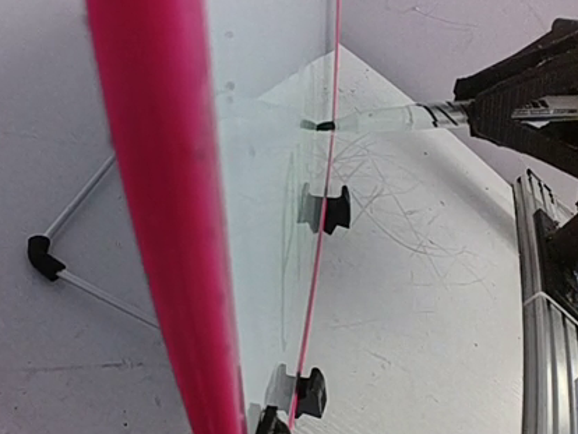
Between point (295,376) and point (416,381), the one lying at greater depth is point (416,381).
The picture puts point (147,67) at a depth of 3.2 cm.
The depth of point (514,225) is 59.8 cm.
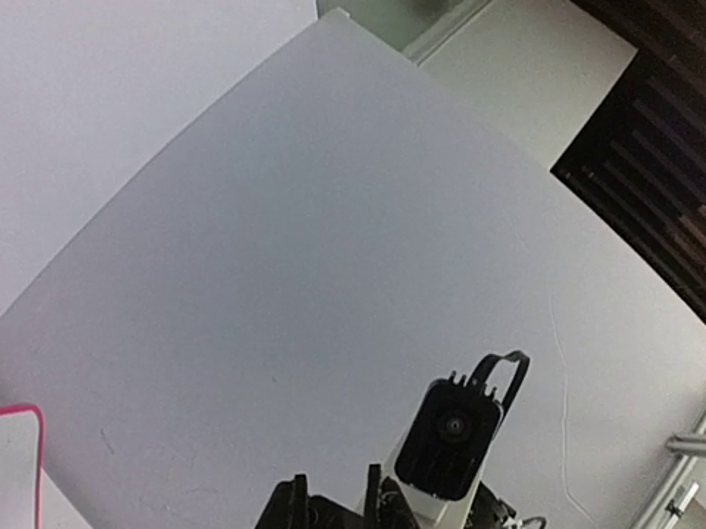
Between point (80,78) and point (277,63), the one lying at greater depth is point (277,63).
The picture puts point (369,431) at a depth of 72.5 cm.
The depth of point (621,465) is 70.8 cm.
